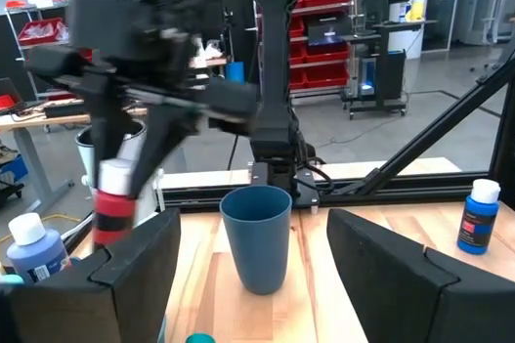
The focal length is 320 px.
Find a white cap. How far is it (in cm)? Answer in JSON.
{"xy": [25, 226], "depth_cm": 31.3}
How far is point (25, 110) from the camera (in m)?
2.21
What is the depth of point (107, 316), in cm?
5.7
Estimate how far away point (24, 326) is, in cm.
3.7
